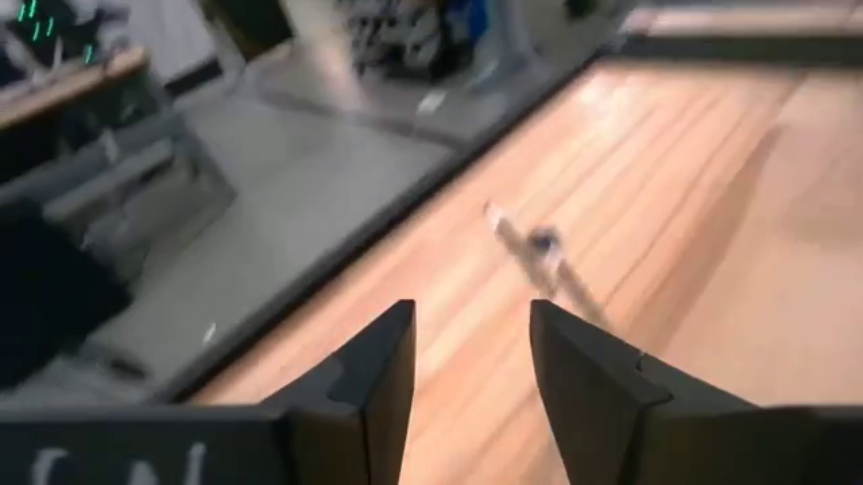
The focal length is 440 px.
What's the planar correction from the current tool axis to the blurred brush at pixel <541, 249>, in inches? Go 3.3 inches right and 3.1 inches down.
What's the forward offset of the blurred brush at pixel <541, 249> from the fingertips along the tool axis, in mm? 267 millimeters or so.
